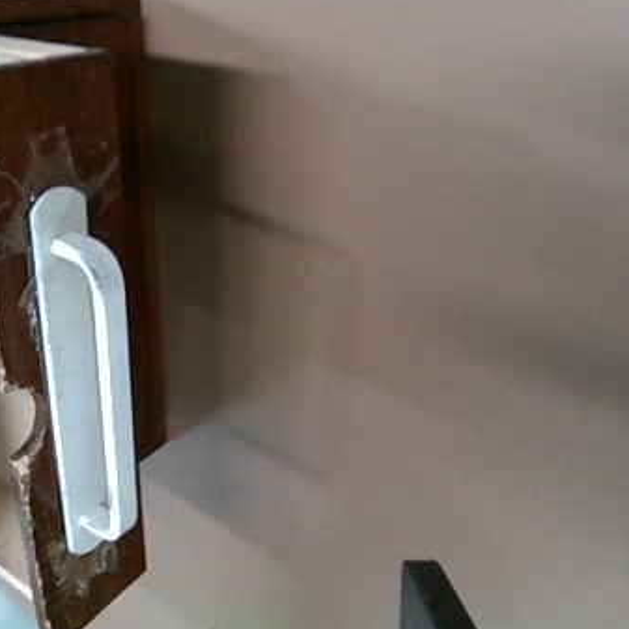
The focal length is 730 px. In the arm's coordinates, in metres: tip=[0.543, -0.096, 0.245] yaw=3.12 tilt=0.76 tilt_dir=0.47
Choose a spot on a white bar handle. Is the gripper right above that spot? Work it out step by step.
White bar handle: at (90, 392)
Spot straight below the gripper: (547, 214)
Offset right in the image ≈ -0.155 m
Offset up in the image ≈ -0.084 m
Image right, in the arm's axes = (cos(yaw), sin(yaw)) = (cos(3.12), sin(3.12)) = (-1.000, 0.022)
Image up, in the arm's axes = (-sin(yaw), cos(yaw)) = (-0.022, -1.000)
Move = offset right × image right + offset up × image up = -0.155 × (-1.000, 0.022) + (-0.084) × (-0.022, -1.000) = (0.157, 0.081) m
Target = tip + move = (0.543, -0.096) + (0.157, 0.081) = (0.700, -0.015) m
Distance to move = √(0.157² + 0.081²) = 0.177 m
Lined up (within 0.02 m)? 0.177 ≥ 0.02, so no
